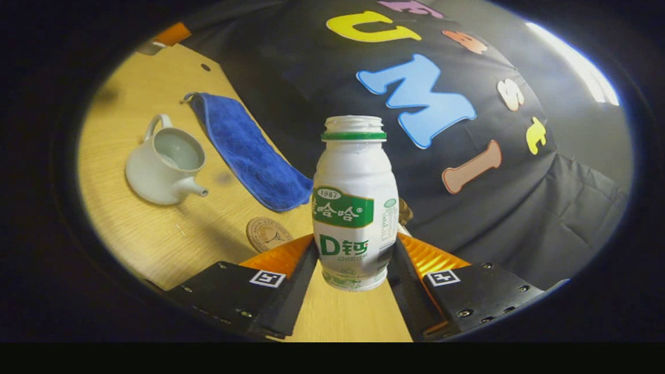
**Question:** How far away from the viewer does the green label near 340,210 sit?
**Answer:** 3.9 inches

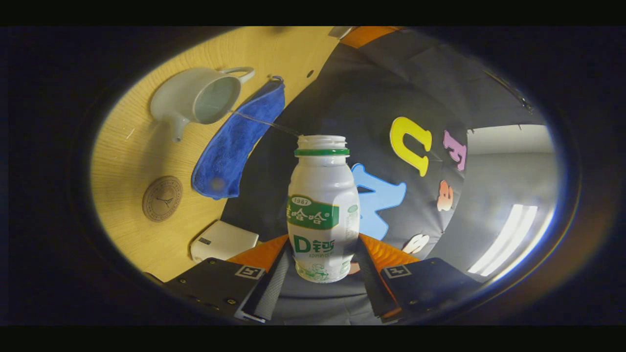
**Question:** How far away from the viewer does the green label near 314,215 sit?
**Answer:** 3.9 inches

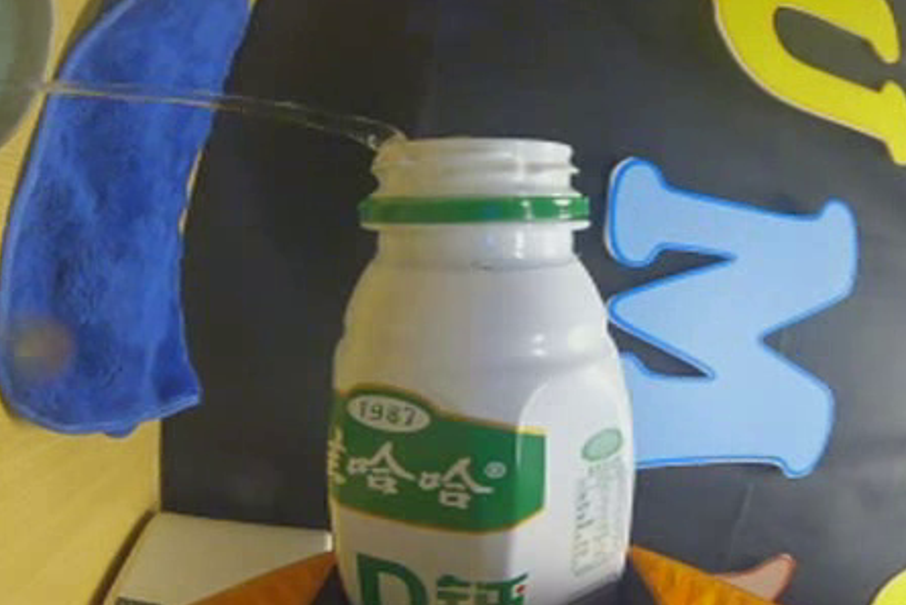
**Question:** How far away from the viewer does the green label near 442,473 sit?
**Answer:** 3.9 inches

